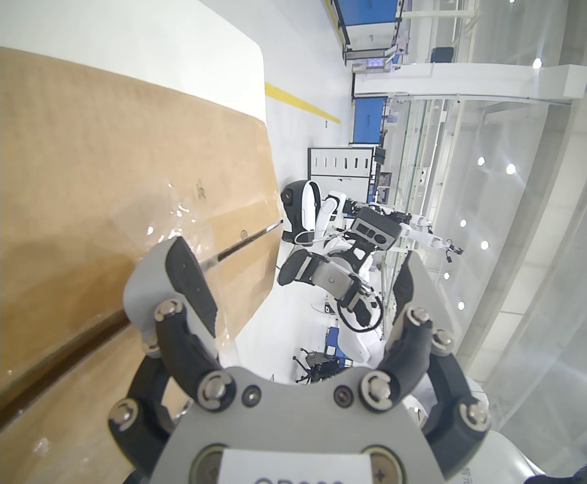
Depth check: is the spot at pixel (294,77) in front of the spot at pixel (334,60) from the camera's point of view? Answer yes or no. yes
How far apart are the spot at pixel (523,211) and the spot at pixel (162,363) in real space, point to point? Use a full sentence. Taking depth into account, the spot at pixel (523,211) and the spot at pixel (162,363) are 6.45 m apart.
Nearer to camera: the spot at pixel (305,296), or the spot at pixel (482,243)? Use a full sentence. Comparing the spot at pixel (305,296) with the spot at pixel (482,243), the nearer to the camera is the spot at pixel (305,296).
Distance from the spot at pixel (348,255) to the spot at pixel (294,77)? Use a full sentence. Measured point to point, the spot at pixel (294,77) and the spot at pixel (348,255) are 2.51 m apart.
